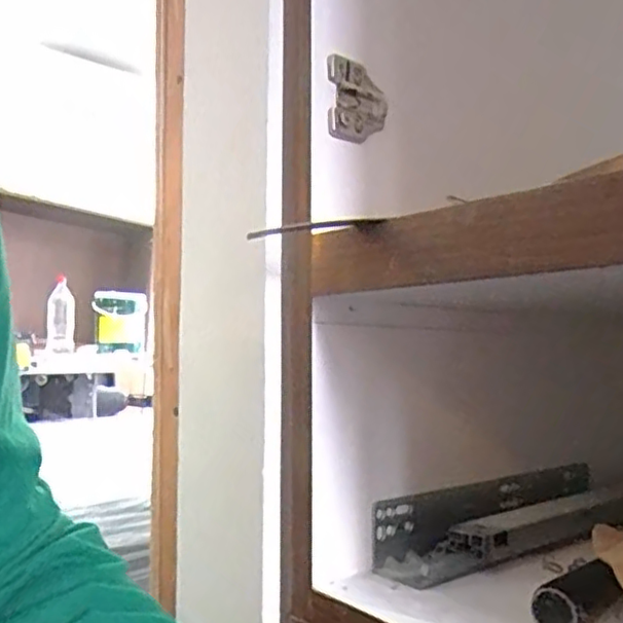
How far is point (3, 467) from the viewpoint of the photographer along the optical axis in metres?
0.282

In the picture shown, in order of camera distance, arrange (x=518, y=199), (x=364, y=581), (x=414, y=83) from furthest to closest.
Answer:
(x=414, y=83) > (x=364, y=581) > (x=518, y=199)

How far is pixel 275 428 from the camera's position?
0.431 m

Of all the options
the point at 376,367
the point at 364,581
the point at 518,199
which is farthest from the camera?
the point at 376,367

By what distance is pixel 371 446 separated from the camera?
44.6 cm

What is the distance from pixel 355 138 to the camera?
0.444 m

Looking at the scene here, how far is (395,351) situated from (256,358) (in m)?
0.098

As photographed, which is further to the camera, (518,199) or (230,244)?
(230,244)

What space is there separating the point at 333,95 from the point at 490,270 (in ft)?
0.597

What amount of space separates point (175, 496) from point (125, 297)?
1.850m

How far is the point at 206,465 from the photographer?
0.504 m

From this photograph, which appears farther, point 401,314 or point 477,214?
point 401,314

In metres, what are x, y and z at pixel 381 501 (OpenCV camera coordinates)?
(0.047, 0.125, 0.442)

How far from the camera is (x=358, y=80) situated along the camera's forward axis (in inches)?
17.47

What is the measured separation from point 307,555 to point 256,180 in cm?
24.4

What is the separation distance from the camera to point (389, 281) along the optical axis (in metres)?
0.368

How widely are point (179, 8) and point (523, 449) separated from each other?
17.78 inches

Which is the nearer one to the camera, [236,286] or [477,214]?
[477,214]

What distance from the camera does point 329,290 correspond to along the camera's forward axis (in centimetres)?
40.3

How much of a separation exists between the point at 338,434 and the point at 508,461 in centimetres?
17.4

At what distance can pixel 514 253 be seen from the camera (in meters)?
0.307

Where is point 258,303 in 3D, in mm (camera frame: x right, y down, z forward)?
(-35, -5, 438)

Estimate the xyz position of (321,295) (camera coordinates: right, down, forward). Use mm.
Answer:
(6, -10, 409)
